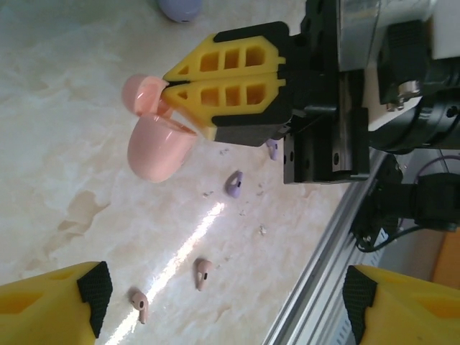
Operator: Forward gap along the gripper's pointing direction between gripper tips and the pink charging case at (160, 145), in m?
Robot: 0.055 metres.
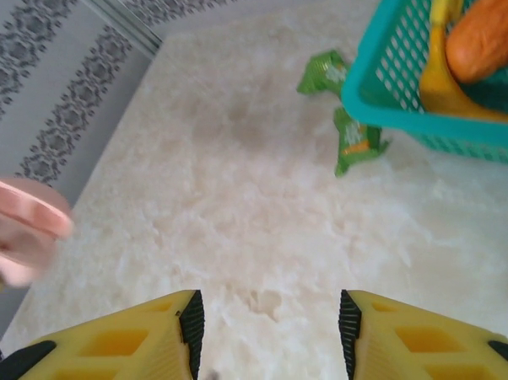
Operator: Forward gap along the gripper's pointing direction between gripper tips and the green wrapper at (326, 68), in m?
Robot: 0.348 metres.
